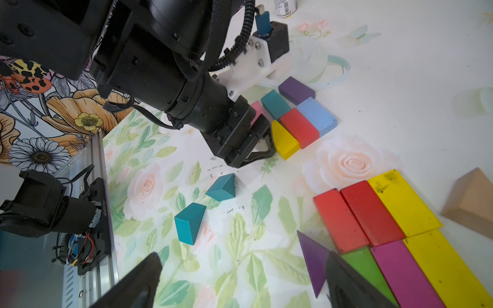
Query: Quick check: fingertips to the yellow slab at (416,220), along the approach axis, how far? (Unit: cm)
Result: I'd say 6.1 cm.
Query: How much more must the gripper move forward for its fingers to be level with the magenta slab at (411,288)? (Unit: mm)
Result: About 25 mm, forward only.
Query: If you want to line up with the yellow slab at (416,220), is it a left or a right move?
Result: right
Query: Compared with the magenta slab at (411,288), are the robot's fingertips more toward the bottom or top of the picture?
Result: The robot's fingertips are closer to the top edge than the magenta slab at (411,288).
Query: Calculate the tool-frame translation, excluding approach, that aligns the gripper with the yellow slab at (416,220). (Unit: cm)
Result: In the tool frame, pointing the fingers straight at the yellow slab at (416,220) calls for a shift of 16.5 cm to the right and 3.2 cm down.
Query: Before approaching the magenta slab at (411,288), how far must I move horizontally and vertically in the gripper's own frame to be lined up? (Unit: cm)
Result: To line the gripper up with the magenta slab at (411,288) in its own frame, it should move 14.4 cm to the right and 6.8 cm down.
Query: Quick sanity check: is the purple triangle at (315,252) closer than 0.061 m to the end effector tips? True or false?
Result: false
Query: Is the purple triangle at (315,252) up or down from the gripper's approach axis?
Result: In gripper coordinates, the vertical direction toward the purple triangle at (315,252) is down.
